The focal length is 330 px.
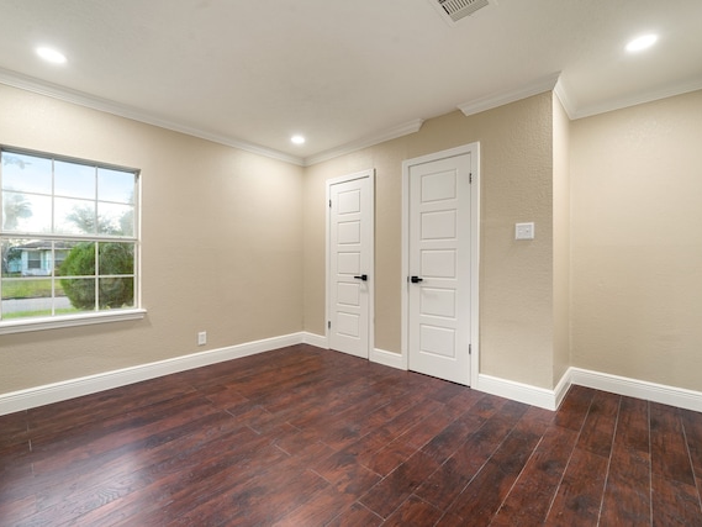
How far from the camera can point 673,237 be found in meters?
2.80

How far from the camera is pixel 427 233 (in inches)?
135

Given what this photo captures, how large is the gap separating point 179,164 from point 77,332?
1.89 m

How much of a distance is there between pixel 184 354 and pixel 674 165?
16.0 feet

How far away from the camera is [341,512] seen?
5.13ft

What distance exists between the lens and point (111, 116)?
302 cm

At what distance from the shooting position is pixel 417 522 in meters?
1.51

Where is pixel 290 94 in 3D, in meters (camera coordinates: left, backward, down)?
(0.55, -2.91, -1.52)

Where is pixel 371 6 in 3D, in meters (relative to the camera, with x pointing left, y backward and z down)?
(-0.12, -1.93, -1.51)

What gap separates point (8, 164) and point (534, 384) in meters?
4.69

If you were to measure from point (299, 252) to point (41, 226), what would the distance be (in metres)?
2.75

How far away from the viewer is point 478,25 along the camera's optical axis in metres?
2.10

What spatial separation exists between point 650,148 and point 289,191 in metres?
3.83

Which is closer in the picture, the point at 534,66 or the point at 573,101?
the point at 534,66

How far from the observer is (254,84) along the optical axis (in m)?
2.74

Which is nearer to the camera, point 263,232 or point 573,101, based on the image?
point 573,101

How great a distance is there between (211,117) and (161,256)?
153 centimetres

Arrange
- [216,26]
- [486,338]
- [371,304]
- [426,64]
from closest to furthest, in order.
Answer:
[216,26]
[426,64]
[486,338]
[371,304]

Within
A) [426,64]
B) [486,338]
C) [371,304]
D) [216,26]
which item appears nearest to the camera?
[216,26]

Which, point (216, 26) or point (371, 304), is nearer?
point (216, 26)

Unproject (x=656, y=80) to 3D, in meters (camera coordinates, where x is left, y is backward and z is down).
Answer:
(-2.46, -2.72, -1.47)

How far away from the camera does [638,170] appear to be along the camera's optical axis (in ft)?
9.64

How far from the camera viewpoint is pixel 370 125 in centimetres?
361
